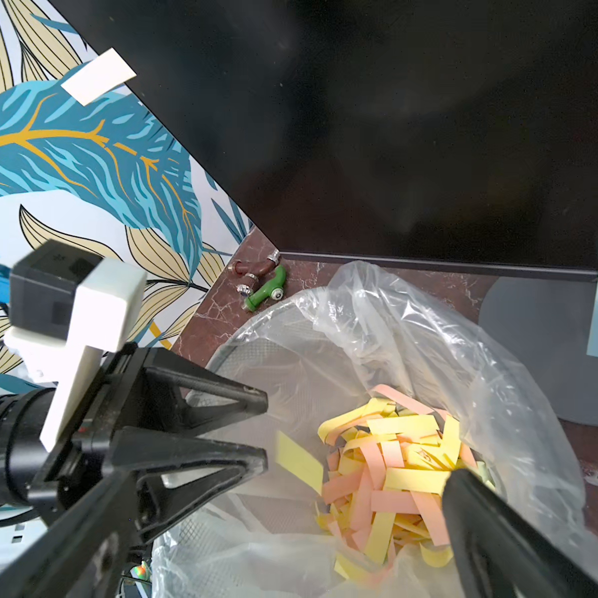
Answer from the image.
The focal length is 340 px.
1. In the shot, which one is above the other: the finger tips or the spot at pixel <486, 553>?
the finger tips
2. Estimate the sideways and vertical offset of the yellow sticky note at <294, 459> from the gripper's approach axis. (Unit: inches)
0.2 inches to the right, 8.4 inches down
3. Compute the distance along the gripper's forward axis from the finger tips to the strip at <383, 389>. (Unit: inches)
7.9 inches
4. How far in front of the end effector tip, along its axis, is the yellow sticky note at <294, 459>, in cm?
18.0 centimetres
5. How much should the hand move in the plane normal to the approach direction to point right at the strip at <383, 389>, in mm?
94 millimetres to the right, 143 millimetres down
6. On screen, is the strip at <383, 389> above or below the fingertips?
above
